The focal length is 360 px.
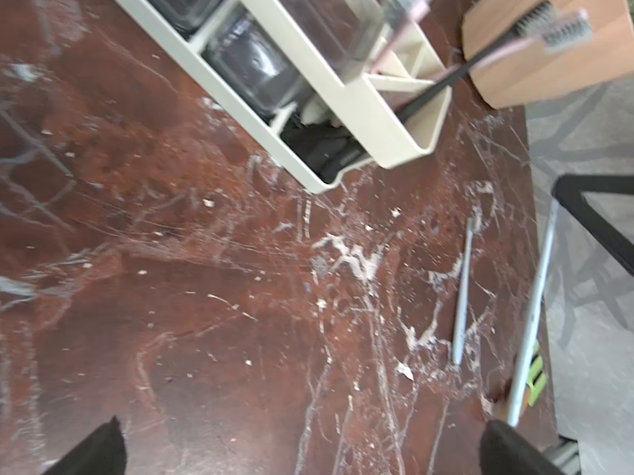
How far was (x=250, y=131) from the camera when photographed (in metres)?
0.284

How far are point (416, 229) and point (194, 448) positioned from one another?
1.007ft

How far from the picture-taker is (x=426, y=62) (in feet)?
0.872

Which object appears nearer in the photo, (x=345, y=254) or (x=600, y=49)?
(x=345, y=254)

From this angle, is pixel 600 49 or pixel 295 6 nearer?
pixel 295 6

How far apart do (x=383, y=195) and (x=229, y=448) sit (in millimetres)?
265

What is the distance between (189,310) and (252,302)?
49 mm

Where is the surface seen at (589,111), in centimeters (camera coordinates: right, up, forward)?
(50.4, 22.1, 69.0)

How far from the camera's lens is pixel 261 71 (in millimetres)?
265

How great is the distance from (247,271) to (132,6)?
0.184 metres

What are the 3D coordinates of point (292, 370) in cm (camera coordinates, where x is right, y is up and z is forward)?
(-2.1, -10.0, 28.7)

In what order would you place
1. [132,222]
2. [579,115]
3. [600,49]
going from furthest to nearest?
1. [579,115]
2. [600,49]
3. [132,222]

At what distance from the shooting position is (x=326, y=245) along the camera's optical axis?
1.069 ft

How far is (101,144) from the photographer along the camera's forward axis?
0.214 m

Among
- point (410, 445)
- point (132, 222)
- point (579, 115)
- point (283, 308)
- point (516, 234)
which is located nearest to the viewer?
point (132, 222)

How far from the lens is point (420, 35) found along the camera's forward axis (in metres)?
0.255

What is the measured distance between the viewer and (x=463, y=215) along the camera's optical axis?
0.498m

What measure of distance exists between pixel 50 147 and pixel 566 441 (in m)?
0.848

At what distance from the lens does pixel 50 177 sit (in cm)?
19.5

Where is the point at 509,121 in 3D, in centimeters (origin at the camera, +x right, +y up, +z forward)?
(33.4, 18.9, 64.0)

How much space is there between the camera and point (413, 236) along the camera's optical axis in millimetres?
416

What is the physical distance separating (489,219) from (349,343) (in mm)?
335

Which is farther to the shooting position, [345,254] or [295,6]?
[345,254]
